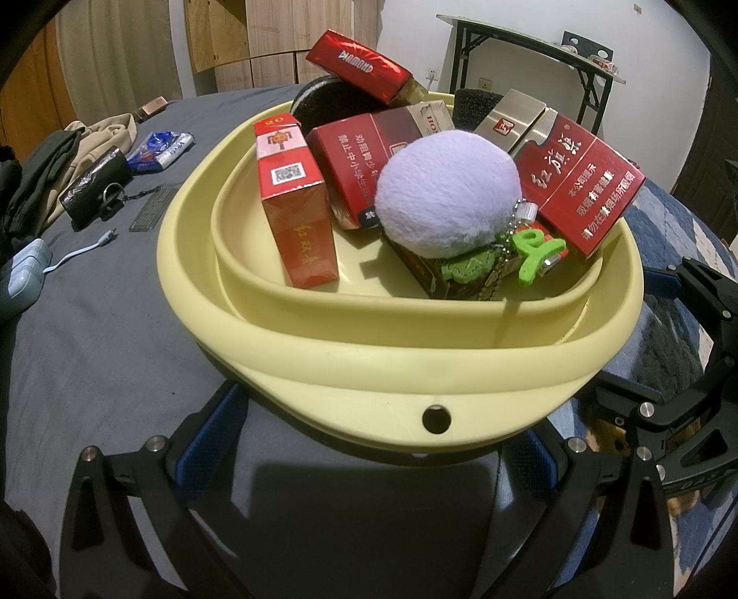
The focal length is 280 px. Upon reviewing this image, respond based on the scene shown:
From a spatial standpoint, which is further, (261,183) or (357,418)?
(261,183)

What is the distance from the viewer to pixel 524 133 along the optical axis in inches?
3.67

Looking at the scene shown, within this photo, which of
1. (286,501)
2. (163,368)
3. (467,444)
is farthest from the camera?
(163,368)

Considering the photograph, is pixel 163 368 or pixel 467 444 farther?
pixel 163 368

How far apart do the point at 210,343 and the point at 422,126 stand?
0.434ft

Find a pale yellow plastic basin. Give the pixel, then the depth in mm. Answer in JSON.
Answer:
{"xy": [323, 350], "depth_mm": 61}

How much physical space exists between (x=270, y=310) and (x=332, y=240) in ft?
0.108

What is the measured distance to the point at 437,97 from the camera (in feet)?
0.619

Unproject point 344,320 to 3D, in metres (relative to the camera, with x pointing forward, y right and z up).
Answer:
(0.077, -0.005, -0.003)

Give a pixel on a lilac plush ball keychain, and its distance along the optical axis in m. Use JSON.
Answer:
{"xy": [445, 198], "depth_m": 0.081}

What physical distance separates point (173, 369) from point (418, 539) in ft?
0.376

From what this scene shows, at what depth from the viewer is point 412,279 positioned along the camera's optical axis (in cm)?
11.8

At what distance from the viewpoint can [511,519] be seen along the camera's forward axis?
7.2 centimetres

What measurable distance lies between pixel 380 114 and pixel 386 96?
0.011 meters

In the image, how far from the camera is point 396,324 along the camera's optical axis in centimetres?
7.5

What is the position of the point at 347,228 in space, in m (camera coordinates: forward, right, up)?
(0.125, -0.008, 0.036)

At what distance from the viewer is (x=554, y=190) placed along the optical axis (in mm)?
88

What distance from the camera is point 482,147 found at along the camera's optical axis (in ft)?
0.280

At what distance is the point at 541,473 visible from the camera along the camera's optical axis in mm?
65
